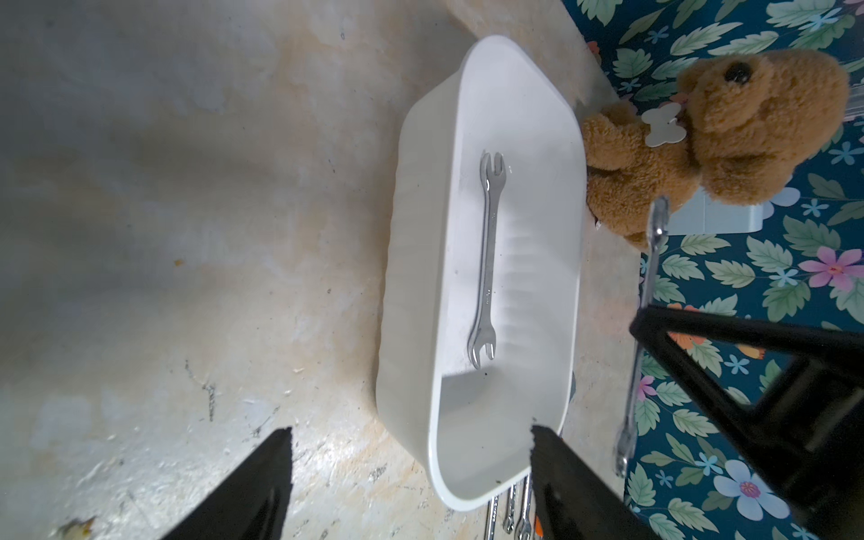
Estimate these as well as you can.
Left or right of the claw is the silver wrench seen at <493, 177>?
That's right.
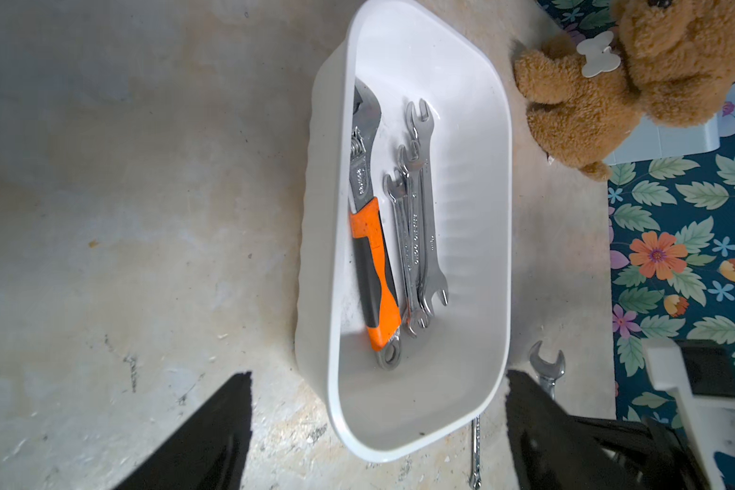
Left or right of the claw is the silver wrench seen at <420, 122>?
That's right.
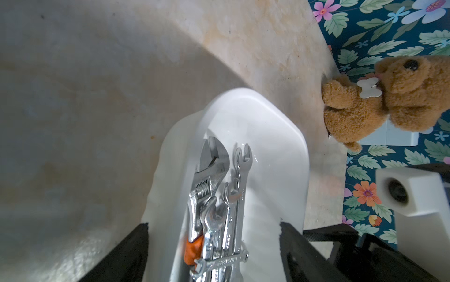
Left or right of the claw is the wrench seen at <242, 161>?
That's right.
